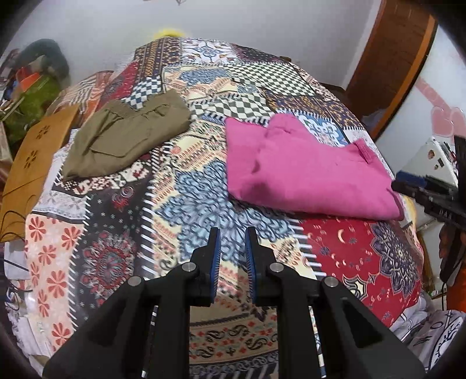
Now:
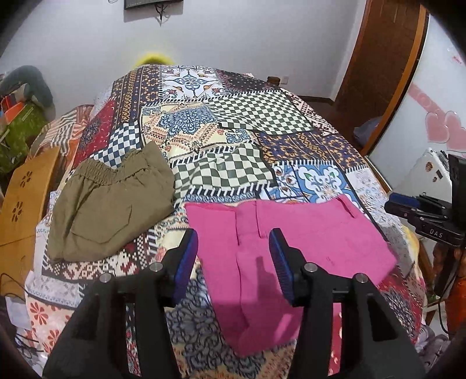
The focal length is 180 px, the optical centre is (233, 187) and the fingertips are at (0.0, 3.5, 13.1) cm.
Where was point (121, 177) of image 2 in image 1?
[143, 112]
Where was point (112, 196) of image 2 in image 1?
[134, 124]
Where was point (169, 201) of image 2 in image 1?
[187, 119]
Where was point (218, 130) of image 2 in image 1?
[231, 82]
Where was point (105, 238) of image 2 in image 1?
[123, 151]
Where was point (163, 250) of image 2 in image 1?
[177, 148]
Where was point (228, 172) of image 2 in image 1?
[238, 108]
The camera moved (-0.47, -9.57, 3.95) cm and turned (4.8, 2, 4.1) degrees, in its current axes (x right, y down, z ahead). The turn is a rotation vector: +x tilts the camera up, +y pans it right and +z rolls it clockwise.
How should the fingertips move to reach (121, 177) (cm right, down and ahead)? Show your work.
Same point in image 1: (143, 112)
Lens distortion: too large to triangulate
Estimated depth ≈ 27.5 cm
Right of the camera ≈ -20.0 cm
Down from the camera ≈ -1.9 cm
Offset = (right, down, depth) - fingertips = (-20.0, -1.9, 27.5) - (0.0, 3.5, 13.1) = (-20.0, -5.4, 14.4) cm
Would closing now pinch that exact spot? no
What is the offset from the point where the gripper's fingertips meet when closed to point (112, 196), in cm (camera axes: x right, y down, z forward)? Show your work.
Same point in image 1: (134, 124)
Lens distortion: too large to triangulate
Estimated depth ≈ 24.8 cm
Right of the camera ≈ -20.0 cm
Down from the camera ≈ 1.5 cm
Offset = (right, down, depth) - fingertips = (-20.0, 1.5, 24.8) - (0.0, 3.5, 13.1) = (-20.0, -2.0, 11.7) cm
Would closing now pinch that exact spot? no
